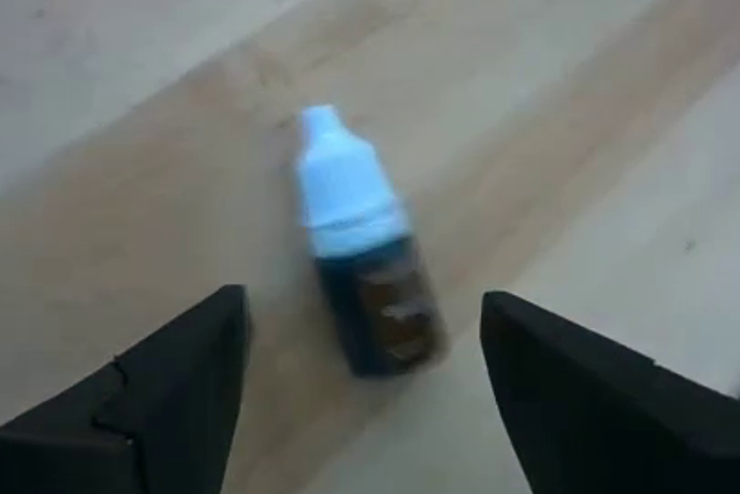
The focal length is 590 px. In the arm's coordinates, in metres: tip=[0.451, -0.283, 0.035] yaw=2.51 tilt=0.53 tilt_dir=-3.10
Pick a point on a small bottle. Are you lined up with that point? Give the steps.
Small bottle: at (361, 261)
Spot straight below the gripper: (365, 312)
Offset right in the image: about -0.005 m
Offset up in the image: about 0.011 m
Image right, in the arm's axes = (cos(yaw), sin(yaw)) = (cos(2.51), sin(2.51)) = (-0.807, 0.590)
Image up, in the arm's axes = (-sin(yaw), cos(yaw)) = (-0.590, -0.807)
Move = offset right * image right + offset up * image up = -0.005 * (-0.807, 0.590) + 0.011 * (-0.590, -0.807) = (-0.002, -0.012) m
Goal = tip + move = (0.451, -0.283) + (-0.002, -0.012) = (0.449, -0.295) m
Length of the move = sqrt((-0.002)^2 + (-0.012)^2) = 0.012 m
Lined up (within 0.02 m)? 0.012 < 0.02, so yes
